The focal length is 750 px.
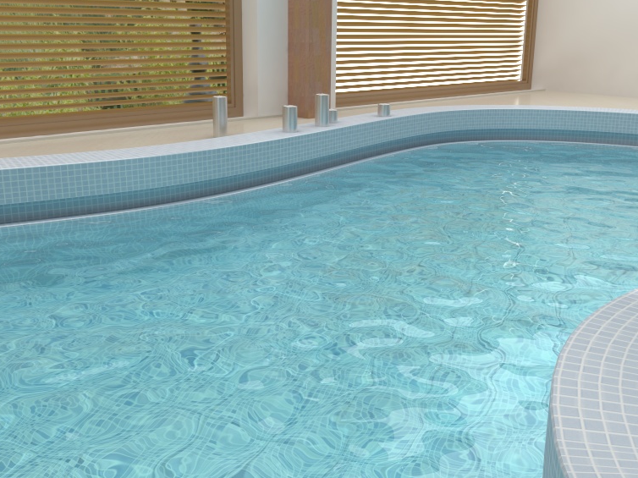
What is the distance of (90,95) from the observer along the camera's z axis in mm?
6381

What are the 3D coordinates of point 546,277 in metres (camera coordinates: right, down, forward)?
(1.08, 0.18, 3.54)

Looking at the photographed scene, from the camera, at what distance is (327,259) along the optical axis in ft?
12.4

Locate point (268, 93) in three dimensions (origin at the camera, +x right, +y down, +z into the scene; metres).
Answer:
(-0.48, -1.39, 7.16)

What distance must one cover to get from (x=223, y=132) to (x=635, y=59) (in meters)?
6.39

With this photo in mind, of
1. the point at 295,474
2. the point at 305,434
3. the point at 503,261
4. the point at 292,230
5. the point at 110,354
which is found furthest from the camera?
the point at 292,230

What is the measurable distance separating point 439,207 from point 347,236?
94 cm

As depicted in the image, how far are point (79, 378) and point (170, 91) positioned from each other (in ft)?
15.9

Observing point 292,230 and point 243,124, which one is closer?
point 292,230

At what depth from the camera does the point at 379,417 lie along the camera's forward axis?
7.48 feet

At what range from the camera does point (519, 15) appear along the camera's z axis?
1067 cm

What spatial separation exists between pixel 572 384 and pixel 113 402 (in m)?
1.38

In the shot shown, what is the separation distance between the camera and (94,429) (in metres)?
2.20

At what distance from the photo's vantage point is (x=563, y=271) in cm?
363

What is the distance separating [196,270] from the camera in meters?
3.60

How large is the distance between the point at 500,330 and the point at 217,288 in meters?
1.24

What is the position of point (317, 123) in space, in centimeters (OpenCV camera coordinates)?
(-1, -93, 606)

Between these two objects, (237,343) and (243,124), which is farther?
(243,124)

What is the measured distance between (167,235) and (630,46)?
25.7 feet

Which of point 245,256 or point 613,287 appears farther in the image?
point 245,256

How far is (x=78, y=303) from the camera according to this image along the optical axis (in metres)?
3.17

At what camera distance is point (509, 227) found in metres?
4.42

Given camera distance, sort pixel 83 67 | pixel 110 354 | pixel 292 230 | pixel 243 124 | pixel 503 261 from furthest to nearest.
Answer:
pixel 83 67, pixel 243 124, pixel 292 230, pixel 503 261, pixel 110 354
